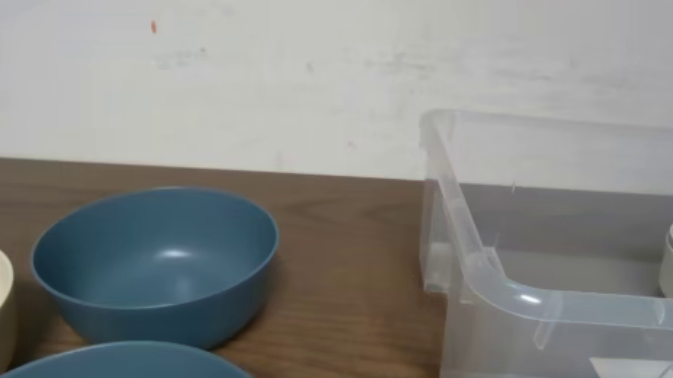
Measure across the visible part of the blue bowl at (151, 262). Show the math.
Actual span ≈ 15.4 cm
Opposite edges: (32, 259), (267, 271)
Apparent span = √((267 - 32)² + (271 - 259)²) = 235 px
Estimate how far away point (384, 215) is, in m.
0.520
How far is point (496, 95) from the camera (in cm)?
55.0
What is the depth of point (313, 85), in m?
0.546
